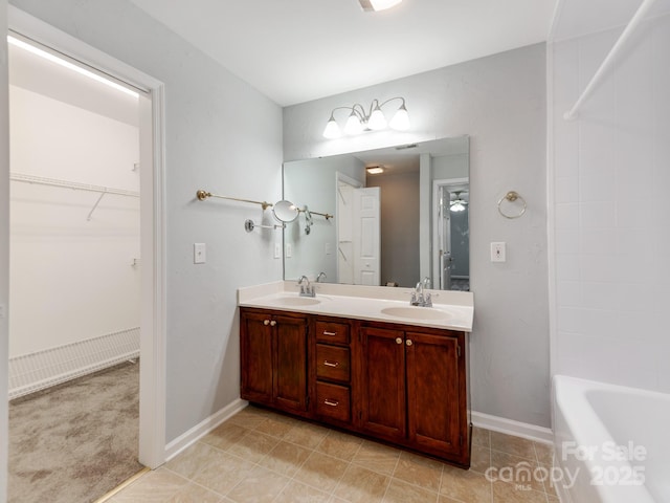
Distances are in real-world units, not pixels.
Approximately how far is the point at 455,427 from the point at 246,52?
96.0 inches

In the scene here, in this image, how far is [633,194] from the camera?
5.17 feet

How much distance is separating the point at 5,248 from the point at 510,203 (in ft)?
7.87

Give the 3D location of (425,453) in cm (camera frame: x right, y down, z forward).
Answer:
(49, 109, 166)

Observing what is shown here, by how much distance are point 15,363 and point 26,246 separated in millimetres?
889

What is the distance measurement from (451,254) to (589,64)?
1268mm

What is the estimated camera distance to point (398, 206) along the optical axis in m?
2.24

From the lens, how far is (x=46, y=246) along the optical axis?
2.54 meters

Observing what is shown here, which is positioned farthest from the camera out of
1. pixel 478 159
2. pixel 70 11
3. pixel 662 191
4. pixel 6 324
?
pixel 478 159

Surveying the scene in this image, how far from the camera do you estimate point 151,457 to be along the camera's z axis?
162 centimetres

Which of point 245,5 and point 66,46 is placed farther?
point 245,5

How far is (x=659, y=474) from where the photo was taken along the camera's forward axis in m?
1.30

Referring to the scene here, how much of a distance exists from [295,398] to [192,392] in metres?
0.63

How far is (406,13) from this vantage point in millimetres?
1575

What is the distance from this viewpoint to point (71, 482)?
150 cm

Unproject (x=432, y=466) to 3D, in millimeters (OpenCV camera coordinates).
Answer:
(510, 1120, 1603)

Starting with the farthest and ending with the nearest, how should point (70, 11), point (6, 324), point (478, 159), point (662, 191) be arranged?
point (478, 159) → point (662, 191) → point (70, 11) → point (6, 324)

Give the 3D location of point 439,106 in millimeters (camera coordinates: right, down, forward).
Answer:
(703, -979, 2078)

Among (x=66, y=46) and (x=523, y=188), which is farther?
(x=523, y=188)

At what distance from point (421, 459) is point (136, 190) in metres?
3.48

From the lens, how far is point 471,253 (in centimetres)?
199

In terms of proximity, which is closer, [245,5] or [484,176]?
[245,5]

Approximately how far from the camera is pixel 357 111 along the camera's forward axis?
2.33 m
